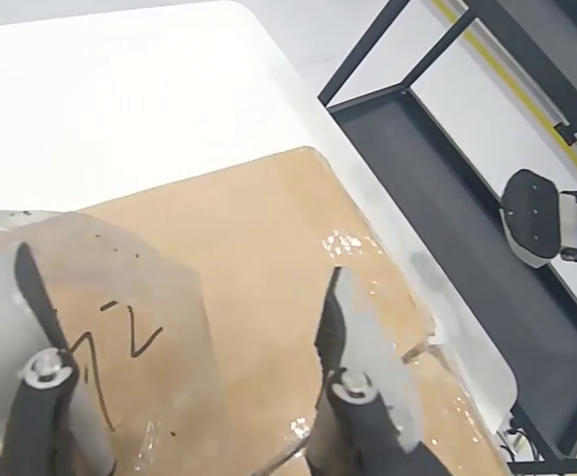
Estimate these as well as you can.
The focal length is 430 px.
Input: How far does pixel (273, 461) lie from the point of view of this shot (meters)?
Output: About 0.151 meters.
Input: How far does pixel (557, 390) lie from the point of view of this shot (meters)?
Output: About 0.882 meters.
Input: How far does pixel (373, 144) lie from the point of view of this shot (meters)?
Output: About 0.969 meters.
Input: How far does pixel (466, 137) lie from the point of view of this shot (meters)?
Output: About 2.091 meters.
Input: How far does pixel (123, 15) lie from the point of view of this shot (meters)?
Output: About 0.453 meters.
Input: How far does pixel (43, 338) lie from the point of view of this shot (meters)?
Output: About 0.081 meters.
